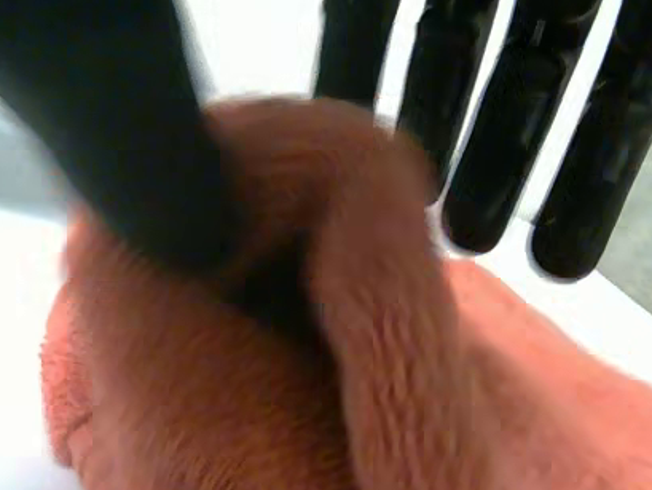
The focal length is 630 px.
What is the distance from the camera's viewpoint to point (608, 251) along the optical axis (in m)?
0.725

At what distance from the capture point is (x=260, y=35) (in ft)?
1.916

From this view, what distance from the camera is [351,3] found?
0.150m

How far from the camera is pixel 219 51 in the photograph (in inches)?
22.78

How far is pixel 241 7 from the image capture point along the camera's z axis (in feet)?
1.864

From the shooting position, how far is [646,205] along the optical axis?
69.8 cm

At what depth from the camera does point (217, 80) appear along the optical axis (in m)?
0.594

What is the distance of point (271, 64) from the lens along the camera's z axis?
600mm
